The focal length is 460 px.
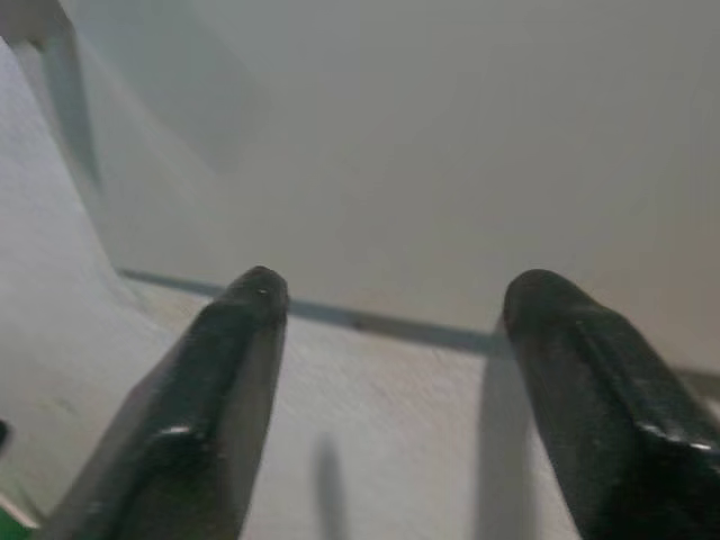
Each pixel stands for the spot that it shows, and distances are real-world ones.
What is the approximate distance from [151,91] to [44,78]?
2.60 inches

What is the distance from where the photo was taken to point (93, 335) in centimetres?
28.8

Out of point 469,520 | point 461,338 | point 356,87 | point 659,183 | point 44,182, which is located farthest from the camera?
point 44,182

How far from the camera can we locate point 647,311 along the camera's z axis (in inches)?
3.57

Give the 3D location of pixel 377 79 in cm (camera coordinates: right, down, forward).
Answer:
(0.4, -4.0, 9.8)

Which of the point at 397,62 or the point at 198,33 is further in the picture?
the point at 198,33

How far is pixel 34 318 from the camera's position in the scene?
34.7 cm

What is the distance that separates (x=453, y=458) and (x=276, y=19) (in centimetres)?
13.9

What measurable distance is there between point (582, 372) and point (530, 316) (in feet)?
0.070

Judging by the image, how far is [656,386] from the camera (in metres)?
0.060

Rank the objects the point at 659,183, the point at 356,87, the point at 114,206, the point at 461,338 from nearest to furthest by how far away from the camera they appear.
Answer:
1. the point at 659,183
2. the point at 356,87
3. the point at 461,338
4. the point at 114,206

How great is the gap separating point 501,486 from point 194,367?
4.69 inches

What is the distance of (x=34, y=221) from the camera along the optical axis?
0.831ft

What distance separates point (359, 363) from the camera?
0.156 metres

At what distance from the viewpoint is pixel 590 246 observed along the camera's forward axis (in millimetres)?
91

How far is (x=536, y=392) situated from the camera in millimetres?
87

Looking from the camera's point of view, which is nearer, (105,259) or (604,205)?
(604,205)

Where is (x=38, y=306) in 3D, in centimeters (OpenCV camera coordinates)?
(-23.0, 3.0, 32.5)

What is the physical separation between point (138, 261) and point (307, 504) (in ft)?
0.470

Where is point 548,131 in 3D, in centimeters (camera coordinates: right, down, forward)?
(3.6, -2.5, 8.6)

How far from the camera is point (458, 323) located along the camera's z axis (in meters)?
0.122

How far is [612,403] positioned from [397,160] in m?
0.067
